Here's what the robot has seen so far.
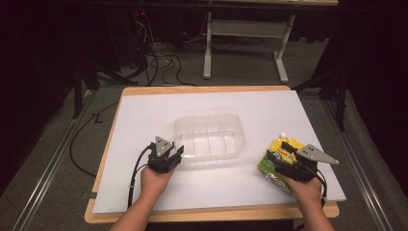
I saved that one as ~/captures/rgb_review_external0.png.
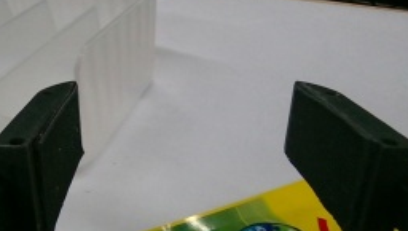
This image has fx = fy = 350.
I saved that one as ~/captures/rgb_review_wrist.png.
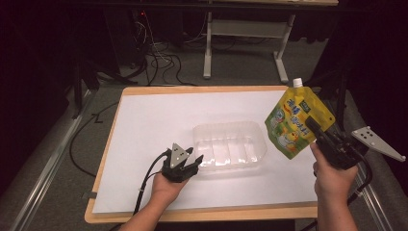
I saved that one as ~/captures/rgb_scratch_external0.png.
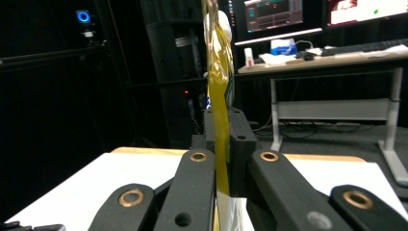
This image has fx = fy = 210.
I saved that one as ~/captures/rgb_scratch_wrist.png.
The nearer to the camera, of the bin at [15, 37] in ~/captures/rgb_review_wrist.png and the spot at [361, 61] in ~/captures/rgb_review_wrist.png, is the bin at [15, 37] in ~/captures/rgb_review_wrist.png.
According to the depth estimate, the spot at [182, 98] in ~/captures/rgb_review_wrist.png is 28.6 centimetres from the camera.
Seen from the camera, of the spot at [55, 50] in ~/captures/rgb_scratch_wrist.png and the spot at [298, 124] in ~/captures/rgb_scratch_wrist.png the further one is the spot at [298, 124] in ~/captures/rgb_scratch_wrist.png.
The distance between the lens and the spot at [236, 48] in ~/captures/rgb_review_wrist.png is 34.5 centimetres.
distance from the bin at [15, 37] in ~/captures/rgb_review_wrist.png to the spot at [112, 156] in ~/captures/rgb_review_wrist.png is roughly 13.9 centimetres
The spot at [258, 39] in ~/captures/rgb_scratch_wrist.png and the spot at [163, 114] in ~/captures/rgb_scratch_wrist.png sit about 91.1 centimetres from each other.
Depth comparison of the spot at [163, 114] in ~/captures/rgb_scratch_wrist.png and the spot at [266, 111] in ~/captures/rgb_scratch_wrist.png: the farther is the spot at [266, 111] in ~/captures/rgb_scratch_wrist.png.
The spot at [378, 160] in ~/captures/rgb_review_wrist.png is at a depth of 7.4 centimetres.
